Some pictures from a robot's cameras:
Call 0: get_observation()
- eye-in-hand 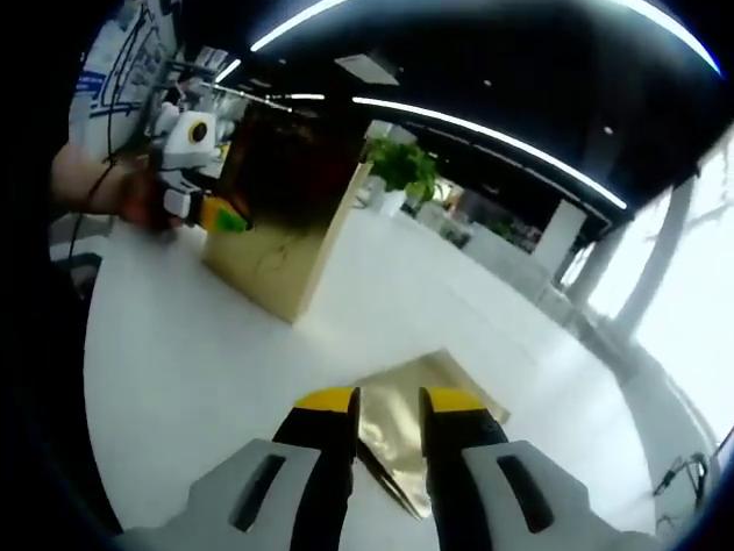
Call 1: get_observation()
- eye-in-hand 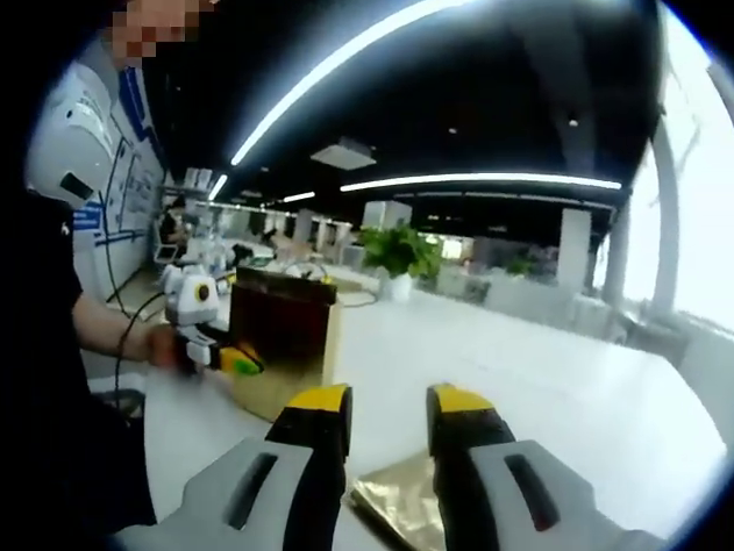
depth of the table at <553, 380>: 374 mm.
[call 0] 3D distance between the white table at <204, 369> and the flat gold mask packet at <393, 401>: 153 mm.
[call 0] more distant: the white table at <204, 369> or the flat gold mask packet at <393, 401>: The flat gold mask packet.
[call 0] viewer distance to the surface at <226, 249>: 213 mm.
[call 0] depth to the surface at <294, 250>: 197 mm.
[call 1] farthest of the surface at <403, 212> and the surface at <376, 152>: The surface at <403, 212>.
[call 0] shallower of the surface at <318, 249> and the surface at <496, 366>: The surface at <318, 249>.
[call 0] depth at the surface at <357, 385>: 192 mm.
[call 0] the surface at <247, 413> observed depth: 129 mm.
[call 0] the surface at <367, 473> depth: 124 mm.
